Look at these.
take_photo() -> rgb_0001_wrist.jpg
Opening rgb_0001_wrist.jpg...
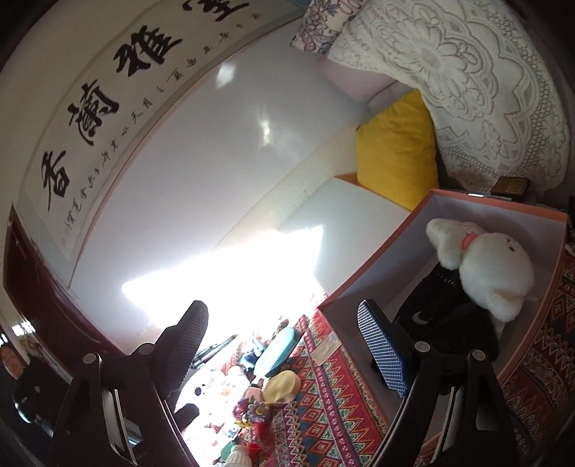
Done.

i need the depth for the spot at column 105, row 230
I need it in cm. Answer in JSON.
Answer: {"estimate_cm": 74.4}
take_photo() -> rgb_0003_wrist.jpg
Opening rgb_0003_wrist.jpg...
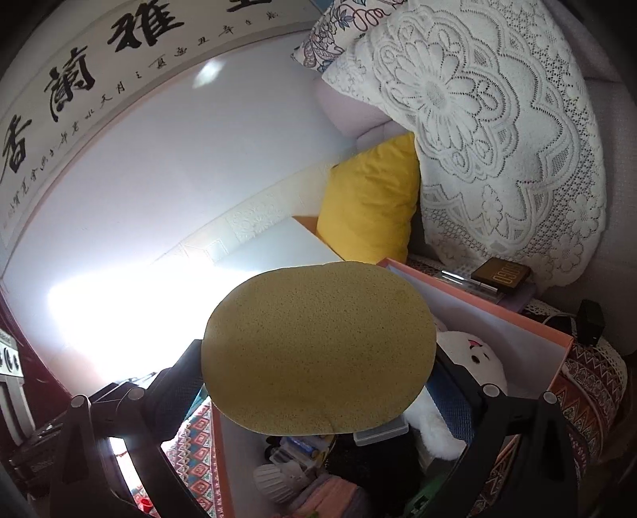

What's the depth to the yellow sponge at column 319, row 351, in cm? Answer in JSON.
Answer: {"estimate_cm": 8.3}
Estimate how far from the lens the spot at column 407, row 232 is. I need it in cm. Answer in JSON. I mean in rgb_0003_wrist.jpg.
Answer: {"estimate_cm": 49.8}
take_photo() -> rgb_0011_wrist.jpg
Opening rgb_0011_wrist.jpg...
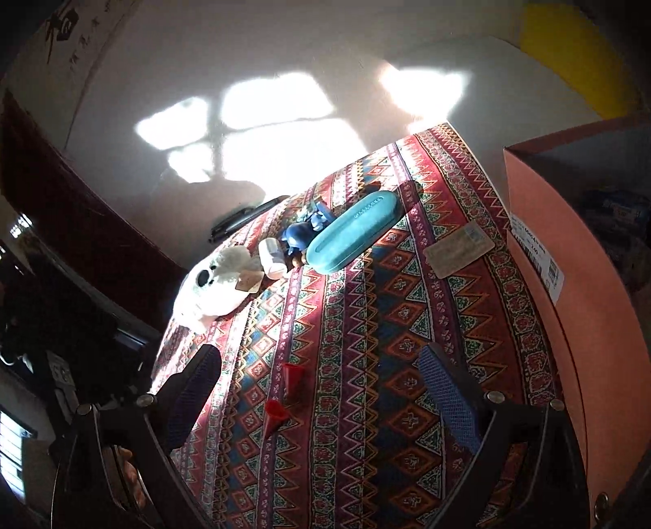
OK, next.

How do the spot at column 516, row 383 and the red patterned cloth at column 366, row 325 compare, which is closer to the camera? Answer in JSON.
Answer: {"estimate": "spot at column 516, row 383"}
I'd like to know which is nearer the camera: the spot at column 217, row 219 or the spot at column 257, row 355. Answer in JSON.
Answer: {"estimate": "spot at column 257, row 355"}
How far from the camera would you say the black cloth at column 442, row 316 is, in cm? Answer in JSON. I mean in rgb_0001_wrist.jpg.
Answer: {"estimate_cm": 24.3}
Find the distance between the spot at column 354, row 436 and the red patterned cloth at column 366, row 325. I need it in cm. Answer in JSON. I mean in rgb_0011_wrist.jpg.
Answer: {"estimate_cm": 12.8}
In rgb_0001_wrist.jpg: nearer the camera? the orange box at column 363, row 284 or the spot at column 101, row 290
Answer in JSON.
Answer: {"estimate": "orange box at column 363, row 284"}
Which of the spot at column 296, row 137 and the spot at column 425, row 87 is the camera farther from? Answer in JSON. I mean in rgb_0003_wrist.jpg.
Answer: {"estimate": "spot at column 296, row 137"}
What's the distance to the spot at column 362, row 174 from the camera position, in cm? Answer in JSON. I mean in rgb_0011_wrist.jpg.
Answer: {"estimate_cm": 48.8}
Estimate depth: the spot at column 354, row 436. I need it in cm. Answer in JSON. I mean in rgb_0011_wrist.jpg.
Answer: {"estimate_cm": 20.9}
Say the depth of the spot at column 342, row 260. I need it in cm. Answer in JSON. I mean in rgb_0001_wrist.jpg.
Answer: {"estimate_cm": 56.1}
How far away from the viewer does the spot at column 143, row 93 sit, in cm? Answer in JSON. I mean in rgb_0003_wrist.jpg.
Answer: {"estimate_cm": 51.2}
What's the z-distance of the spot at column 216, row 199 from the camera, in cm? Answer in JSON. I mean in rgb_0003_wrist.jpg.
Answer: {"estimate_cm": 71.1}
